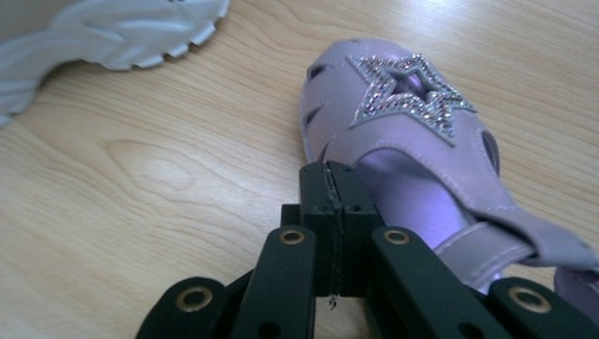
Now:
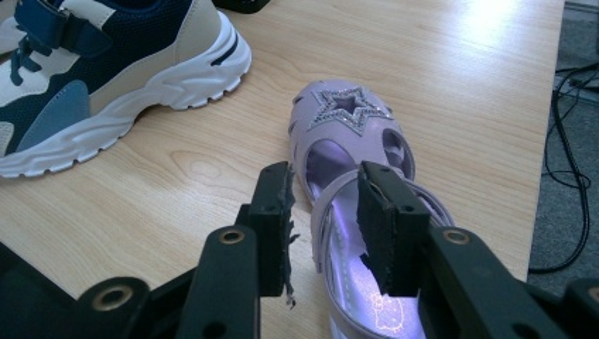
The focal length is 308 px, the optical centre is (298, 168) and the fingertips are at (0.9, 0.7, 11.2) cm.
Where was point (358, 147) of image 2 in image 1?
[450, 165]
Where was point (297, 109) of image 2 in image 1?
[319, 85]
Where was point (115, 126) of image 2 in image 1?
[4, 95]
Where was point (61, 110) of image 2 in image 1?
out of view
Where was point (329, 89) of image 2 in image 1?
[378, 56]
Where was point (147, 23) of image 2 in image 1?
out of view
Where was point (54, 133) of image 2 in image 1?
out of view
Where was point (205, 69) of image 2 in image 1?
[158, 7]
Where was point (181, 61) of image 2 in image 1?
out of view
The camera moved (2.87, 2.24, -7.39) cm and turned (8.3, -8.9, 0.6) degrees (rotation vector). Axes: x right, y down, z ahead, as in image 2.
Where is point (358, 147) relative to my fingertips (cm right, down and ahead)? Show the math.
Match in image 1: (450, 165)
Lens distortion: small
With the camera's turn undone = (450, 165) rotated by (-8.3, 8.9, -0.6) degrees = (517, 210)
Disparity in x = 517 - 358 = 159 px
Pixels from centre = 517 - 298 = 219 px
Depth = (focal length * move right - pixels from centre * move ahead) / disparity = (308 * 2.87 - 219 * (-7.39)) / 159 = (883.96 - (-1618.41)) / 159 = 2502.37 / 159 = 15.7 cm
Right of the camera = (x - centre x) * depth / focal length = (358 - 298) * 15.7 / 308 = 3.1 cm
Down from the camera = (y - centre y) * depth / focal length = (147 - 168) * 15.7 / 308 = -1.1 cm
Offset = (right, down, depth) - fingertips = (3.1, -1.1, 15.7) - (0.9, 0.7, 11.2) = (2.2, -1.8, 4.5) cm
Between the fingers? no
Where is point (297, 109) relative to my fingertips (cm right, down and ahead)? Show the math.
Match in image 1: (319, 85)
Lens distortion: small
With the camera's turn undone = (319, 85) rotated by (-8.3, 8.9, -0.6) degrees = (366, 130)
Disparity in x = 366 - 297 = 69 px
Pixels from centre = 366 - 298 = 68 px
Depth = (focal length * move right - pixels from centre * move ahead) / disparity = (308 * 2.87 - 68 * (-7.39)) / 69 = (883.96 - (-502.52)) / 69 = 1386.48 / 69 = 20.1 cm
Right of the camera = (x - centre x) * depth / focal length = (297 - 298) * 20.1 / 308 = -0.1 cm
Down from the camera = (y - centre y) * depth / focal length = (109 - 168) * 20.1 / 308 = -3.9 cm
Offset = (right, down, depth) - fingertips = (-0.1, -3.9, 20.1) - (0.9, 0.7, 11.2) = (-1.0, -4.6, 8.9) cm
Between the fingers? no
